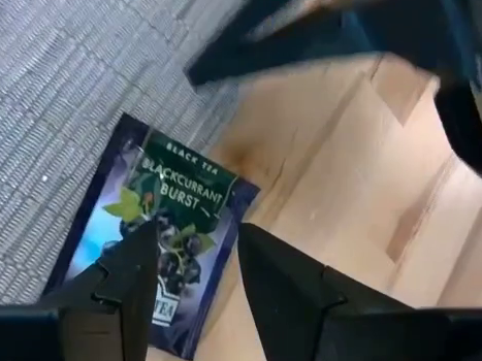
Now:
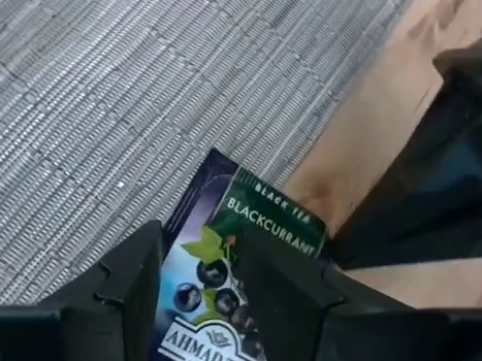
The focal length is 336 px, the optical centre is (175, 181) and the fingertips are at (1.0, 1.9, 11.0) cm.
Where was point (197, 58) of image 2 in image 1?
[108, 54]
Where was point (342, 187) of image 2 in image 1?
[260, 153]
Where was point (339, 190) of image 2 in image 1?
[258, 156]
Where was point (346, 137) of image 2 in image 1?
[258, 115]
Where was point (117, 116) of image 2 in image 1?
[34, 115]
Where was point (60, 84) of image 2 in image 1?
out of view
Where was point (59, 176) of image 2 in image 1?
out of view
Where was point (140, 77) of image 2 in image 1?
[54, 77]
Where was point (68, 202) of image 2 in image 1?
out of view
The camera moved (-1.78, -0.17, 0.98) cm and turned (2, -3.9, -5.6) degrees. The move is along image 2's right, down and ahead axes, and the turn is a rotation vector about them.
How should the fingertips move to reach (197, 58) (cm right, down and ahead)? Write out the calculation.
Match in image 1: (108, 54)
Lens distortion: small
With the camera's turn undone = (108, 54) rotated by (-2, 3.9, 5.6) degrees = (144, 64)
Disparity in x = 144 - 197 = -53 px
Pixels from centre = 144 - 175 = -31 px
Depth = (focal length × move right - pixels from centre × move ahead) / disparity = (336 × (-1.78) - (-31) × 0.98) / (-53) = (-598.08 - (-30.38)) / (-53) = -567.7 / (-53) = 10.7 cm
Right of the camera = (x - centre x) × depth / focal length = (197 - 175) × 10.7 / 336 = 0.7 cm
Down from the camera = (y - centre y) × depth / focal length = (58 - 181) × 10.7 / 336 = -3.9 cm
From the fingertips = (right, down, depth) - fingertips = (0.7, -3.9, 10.7) - (1.0, 1.9, 11.0) = (-0.3, -5.8, -0.3) cm
If I closed now, would that point be between the fingertips? no
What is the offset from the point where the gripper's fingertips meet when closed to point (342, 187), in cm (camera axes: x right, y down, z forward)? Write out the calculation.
Match in image 1: (260, 153)
Lens distortion: small
With the camera's turn undone = (260, 153) rotated by (-2, 3.9, 5.6) degrees = (286, 174)
Disparity in x = 286 - 342 = -56 px
Pixels from centre = 286 - 175 = 111 px
Depth = (focal length × move right - pixels from centre × move ahead) / disparity = (336 × (-1.78) - 111 × 0.98) / (-56) = (-598.08 - 108.78) / (-56) = -706.86 / (-56) = 12.6 cm
Right of the camera = (x - centre x) × depth / focal length = (342 - 175) × 12.6 / 336 = 6.3 cm
Down from the camera = (y - centre y) × depth / focal length = (187 - 181) × 12.6 / 336 = 0.2 cm
From the fingertips = (right, down, depth) - fingertips = (6.3, 0.2, 12.6) - (1.0, 1.9, 11.0) = (5.3, -1.7, 1.6) cm
If I closed now, would that point be between the fingertips? no
